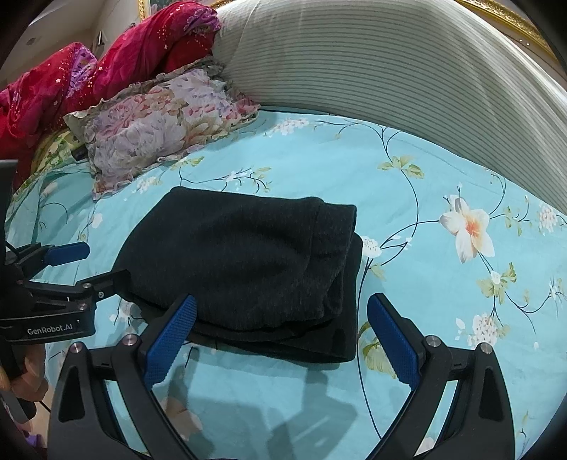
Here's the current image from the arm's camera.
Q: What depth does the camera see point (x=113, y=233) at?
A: 11.2 inches
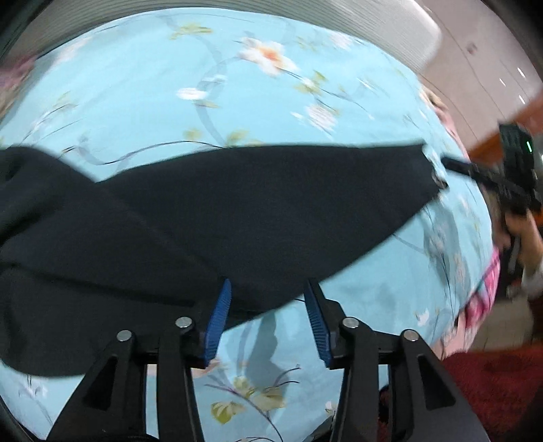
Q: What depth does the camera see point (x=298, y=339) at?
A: 7.1 inches
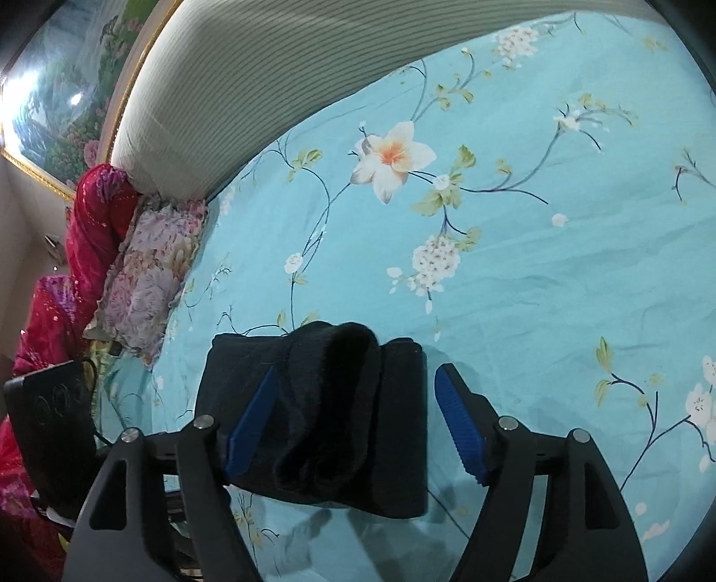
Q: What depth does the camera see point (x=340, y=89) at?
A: 13.1 inches
